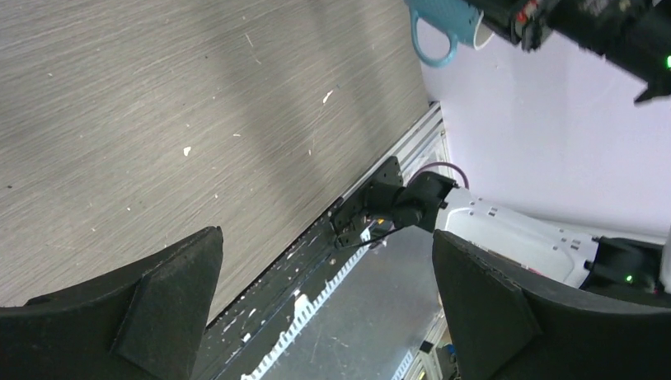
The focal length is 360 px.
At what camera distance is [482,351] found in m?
0.100

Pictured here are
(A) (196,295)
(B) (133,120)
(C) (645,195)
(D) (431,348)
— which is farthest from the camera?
(D) (431,348)

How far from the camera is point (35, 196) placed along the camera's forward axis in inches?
11.42

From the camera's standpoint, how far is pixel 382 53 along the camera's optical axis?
622mm

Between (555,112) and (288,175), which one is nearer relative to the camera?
(288,175)

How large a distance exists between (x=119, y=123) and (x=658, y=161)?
80.7 cm

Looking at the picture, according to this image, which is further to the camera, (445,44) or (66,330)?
(445,44)

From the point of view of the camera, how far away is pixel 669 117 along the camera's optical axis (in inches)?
22.24

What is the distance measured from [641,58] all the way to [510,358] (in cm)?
32.2

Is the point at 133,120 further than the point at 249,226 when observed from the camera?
No

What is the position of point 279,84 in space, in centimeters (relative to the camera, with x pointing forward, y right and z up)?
(46.4, -7.4, 13.8)

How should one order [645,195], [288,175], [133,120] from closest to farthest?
[133,120]
[288,175]
[645,195]

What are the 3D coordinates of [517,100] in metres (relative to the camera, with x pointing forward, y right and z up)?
(0.691, 0.353, 0.174)

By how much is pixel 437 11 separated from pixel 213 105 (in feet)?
0.863

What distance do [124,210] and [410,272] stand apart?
603 millimetres

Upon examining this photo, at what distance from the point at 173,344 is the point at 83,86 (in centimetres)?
29.8

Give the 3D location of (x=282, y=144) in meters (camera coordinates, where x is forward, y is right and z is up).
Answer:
(0.480, -0.072, 0.061)

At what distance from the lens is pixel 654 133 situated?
0.590 m

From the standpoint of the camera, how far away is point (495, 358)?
0.091 m

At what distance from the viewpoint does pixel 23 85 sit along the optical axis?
0.276 metres

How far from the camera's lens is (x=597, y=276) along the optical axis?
41.1 centimetres

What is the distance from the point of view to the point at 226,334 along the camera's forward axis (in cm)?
44.7

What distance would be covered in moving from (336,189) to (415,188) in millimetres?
124
